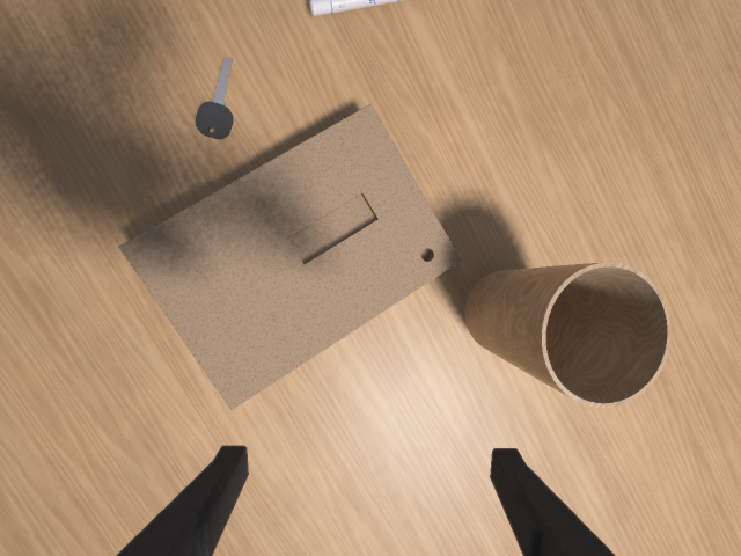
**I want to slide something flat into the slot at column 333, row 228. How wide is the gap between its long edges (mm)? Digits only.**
19

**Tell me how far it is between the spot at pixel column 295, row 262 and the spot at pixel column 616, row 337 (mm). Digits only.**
194

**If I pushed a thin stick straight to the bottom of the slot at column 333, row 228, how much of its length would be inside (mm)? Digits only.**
5

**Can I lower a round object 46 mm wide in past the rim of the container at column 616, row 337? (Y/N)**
Y.

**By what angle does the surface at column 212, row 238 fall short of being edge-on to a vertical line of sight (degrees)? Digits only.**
90

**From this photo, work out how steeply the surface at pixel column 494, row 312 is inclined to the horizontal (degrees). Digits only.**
87

